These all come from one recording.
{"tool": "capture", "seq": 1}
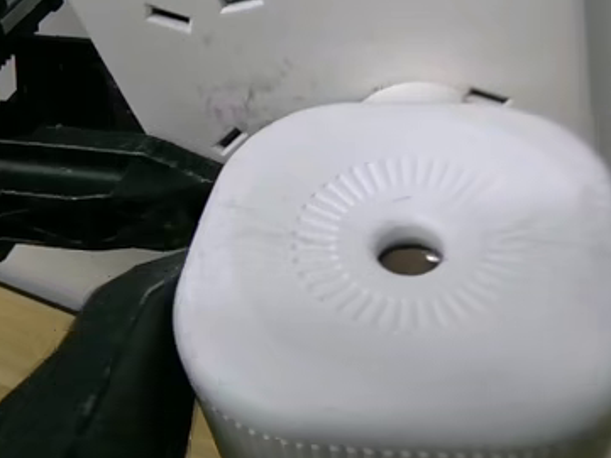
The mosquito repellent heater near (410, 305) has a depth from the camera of 0.075 m.
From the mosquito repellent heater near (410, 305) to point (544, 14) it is 0.056 m.
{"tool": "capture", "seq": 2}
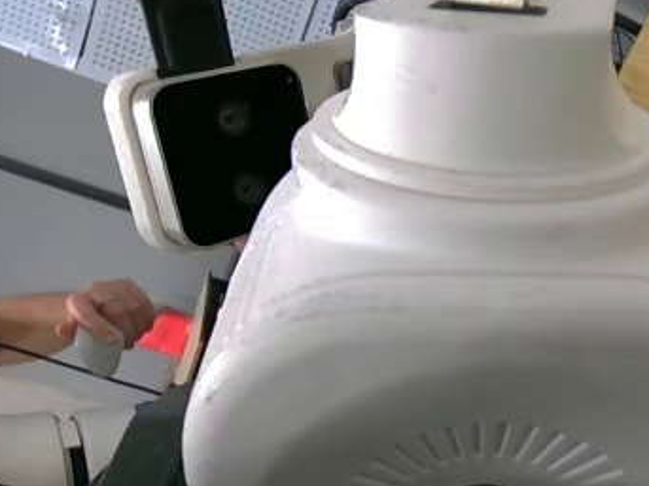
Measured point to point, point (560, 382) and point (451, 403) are 0.009 m apart.
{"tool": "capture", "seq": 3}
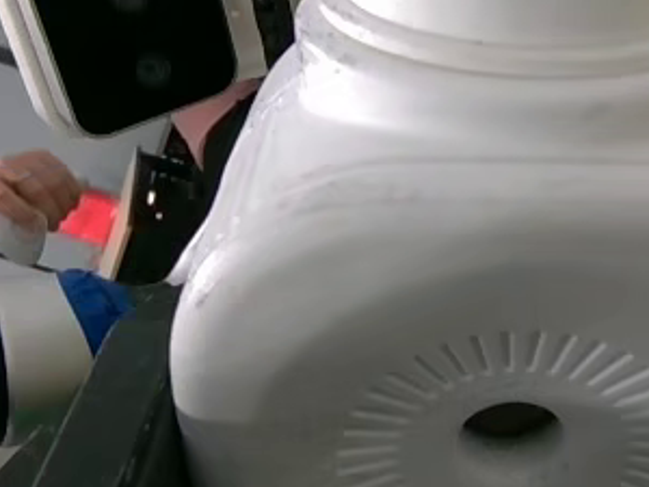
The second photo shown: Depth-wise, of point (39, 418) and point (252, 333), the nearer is point (252, 333).
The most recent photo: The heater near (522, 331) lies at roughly 0.063 m from the camera.
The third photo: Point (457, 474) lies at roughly 0.074 m from the camera.
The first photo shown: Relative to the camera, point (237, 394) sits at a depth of 0.073 m.
